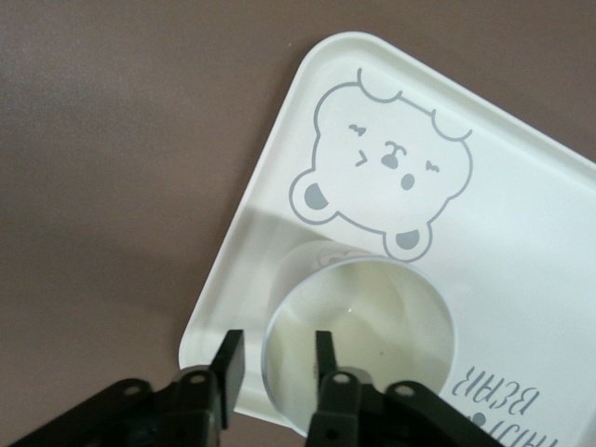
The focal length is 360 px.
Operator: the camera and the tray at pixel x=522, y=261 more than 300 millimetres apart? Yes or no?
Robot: no
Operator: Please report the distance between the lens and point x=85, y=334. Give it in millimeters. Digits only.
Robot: 198
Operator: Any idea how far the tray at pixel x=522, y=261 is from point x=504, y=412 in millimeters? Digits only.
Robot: 106
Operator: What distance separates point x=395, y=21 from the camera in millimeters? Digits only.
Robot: 197
